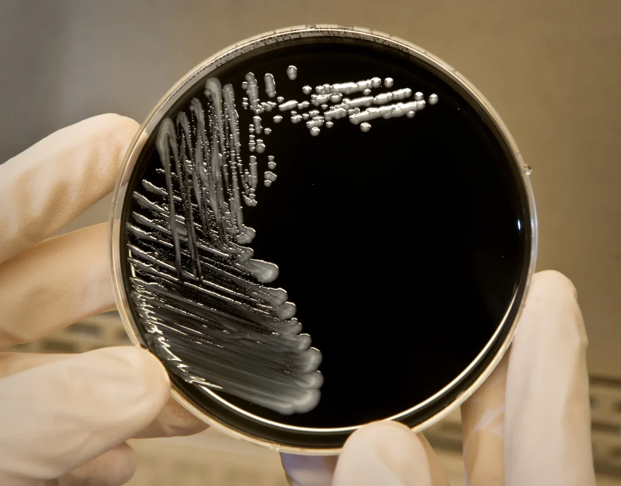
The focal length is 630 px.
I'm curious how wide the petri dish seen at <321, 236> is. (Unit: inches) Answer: 3.7 inches
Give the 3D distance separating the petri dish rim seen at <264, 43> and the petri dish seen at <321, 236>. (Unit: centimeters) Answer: 4.3 centimeters
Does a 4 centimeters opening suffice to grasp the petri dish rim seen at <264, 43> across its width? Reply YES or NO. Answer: NO
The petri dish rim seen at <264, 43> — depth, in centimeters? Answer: 13.4 centimeters
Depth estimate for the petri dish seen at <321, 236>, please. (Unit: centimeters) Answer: 13.9 centimeters
